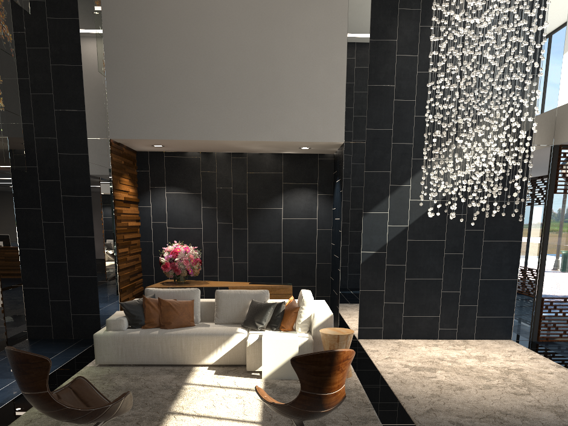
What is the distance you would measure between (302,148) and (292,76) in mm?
1075

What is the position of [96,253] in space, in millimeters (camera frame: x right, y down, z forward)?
(-2667, 571, 7529)

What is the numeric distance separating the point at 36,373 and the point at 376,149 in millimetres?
5568

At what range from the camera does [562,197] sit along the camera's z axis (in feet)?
25.0

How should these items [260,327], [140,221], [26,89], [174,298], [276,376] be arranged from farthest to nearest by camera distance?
[140,221], [26,89], [174,298], [260,327], [276,376]

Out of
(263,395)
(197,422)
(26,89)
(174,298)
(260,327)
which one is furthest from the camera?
(26,89)

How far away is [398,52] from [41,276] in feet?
19.1

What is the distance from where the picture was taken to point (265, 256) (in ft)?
29.1

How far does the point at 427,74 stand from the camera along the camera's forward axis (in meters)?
7.63

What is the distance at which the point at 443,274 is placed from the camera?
7598 millimetres

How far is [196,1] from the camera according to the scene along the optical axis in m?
7.60

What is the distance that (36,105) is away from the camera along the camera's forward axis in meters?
7.55

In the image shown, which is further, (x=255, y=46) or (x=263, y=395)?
(x=255, y=46)

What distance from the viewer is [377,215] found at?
759cm

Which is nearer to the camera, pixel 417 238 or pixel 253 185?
pixel 417 238

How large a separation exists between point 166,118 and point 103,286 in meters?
2.50

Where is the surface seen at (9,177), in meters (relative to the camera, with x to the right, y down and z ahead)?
(-3.78, -0.46, 7.53)

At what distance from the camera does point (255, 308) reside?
250 inches

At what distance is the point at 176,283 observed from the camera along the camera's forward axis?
8.25 meters

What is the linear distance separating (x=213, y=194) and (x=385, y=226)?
116 inches

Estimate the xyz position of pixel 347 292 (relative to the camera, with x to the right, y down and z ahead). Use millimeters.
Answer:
(939, 1143, 7572)

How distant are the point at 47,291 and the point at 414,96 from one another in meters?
5.84

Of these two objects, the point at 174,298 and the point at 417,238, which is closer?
the point at 174,298
